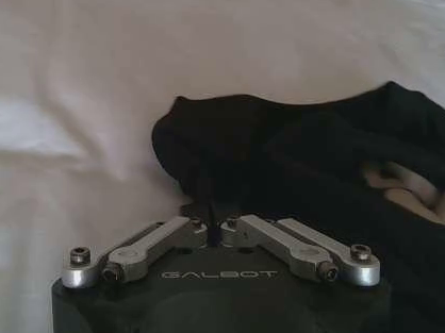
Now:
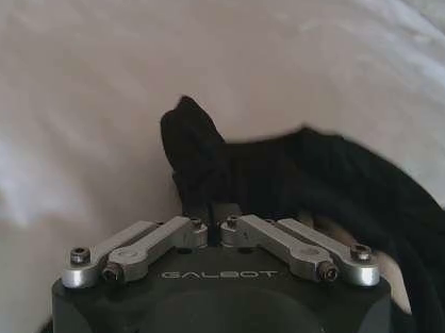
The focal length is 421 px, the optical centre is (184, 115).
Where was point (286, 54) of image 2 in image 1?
[342, 22]
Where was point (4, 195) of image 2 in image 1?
[103, 146]
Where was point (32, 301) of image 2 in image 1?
hidden
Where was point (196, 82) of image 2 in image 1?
[261, 46]
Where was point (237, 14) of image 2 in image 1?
out of view
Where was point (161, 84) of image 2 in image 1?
[228, 47]
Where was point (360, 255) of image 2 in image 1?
on the gripper
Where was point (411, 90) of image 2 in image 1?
out of view
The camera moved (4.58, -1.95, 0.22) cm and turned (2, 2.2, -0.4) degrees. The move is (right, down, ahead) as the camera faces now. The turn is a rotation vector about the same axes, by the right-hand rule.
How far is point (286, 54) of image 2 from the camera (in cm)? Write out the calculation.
Match in image 1: (342, 22)
Lens distortion: small
Corrected for the turn = (342, 22) rotated by (-2, -2.2, 0.4) degrees = (323, 39)
Shift in x = 323 - 286 = 37 px
Pixels from centre = 323 - 184 = 139 px
Depth = (focal length * move right - pixels from centre * move ahead) / shift = (421 * 4.58 - 139 * 0.22) / 37 = (1928.18 - 30.58) / 37 = 1897.6 / 37 = 51.3 cm
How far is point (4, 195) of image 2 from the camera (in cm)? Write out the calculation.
Match in image 1: (103, 146)
Lens distortion: small
Corrected for the turn = (103, 146) rotated by (-2, -2.2, 0.4) degrees = (86, 161)
Shift in x = 86 - 4 = 82 px
Pixels from centre = 86 - 184 = -98 px
Depth = (focal length * move right - pixels from centre * move ahead) / shift = (421 * 4.58 - (-98) * 0.22) / 82 = (1928.18 - (-21.56)) / 82 = 1949.74 / 82 = 23.8 cm
